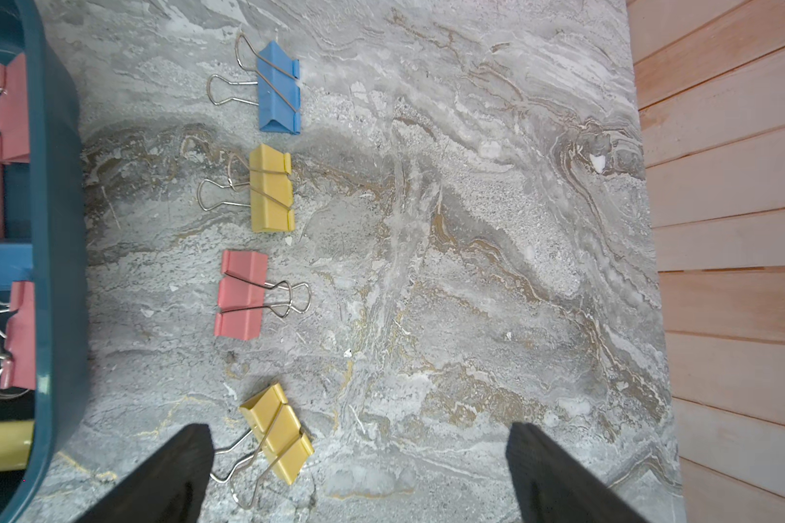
* **gripper-frame in-plane gripper move to the yellow binder clip at pixel 285,445:** 0.049 metres left, 0.104 metres down.
* **fingertip distance (the pink clip at pixel 19,371):** 0.190 metres.
* **the yellow binder clip at pixel 285,445 axial distance ahead of gripper:** 0.071 metres.
